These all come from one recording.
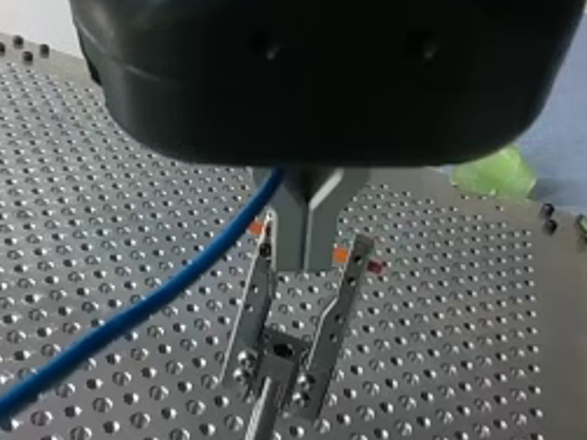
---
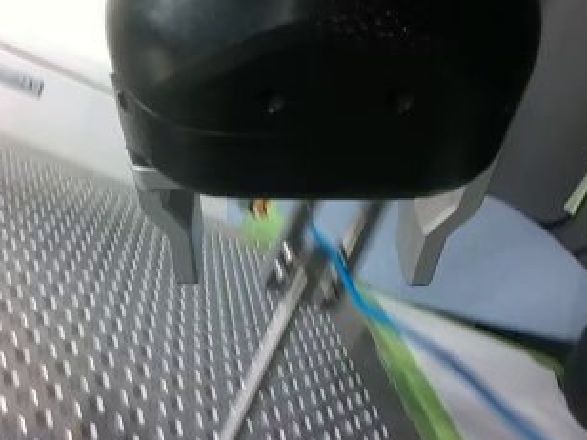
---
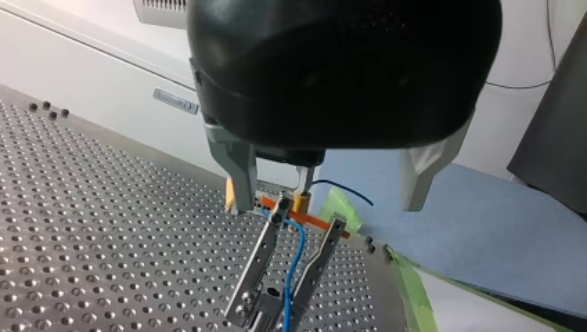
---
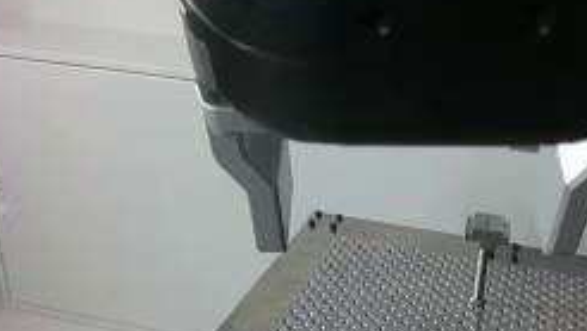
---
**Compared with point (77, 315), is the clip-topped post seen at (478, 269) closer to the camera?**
Yep

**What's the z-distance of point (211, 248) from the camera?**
66.5 in

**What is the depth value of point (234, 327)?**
29.9 in

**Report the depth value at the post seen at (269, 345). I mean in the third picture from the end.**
8.6 in

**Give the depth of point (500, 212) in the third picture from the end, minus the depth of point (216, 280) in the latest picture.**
-22.0 in

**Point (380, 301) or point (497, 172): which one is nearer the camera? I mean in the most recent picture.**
Point (380, 301)

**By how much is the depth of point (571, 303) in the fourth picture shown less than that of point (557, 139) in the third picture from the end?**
15.2 in

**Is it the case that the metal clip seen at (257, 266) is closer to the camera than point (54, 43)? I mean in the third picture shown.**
Yep

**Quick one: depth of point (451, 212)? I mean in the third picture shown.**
34.1 in

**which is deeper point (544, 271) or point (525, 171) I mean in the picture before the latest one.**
Point (525, 171)

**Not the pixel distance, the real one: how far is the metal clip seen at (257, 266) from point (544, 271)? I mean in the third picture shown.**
29.5 in

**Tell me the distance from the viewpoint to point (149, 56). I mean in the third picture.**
42.0 in

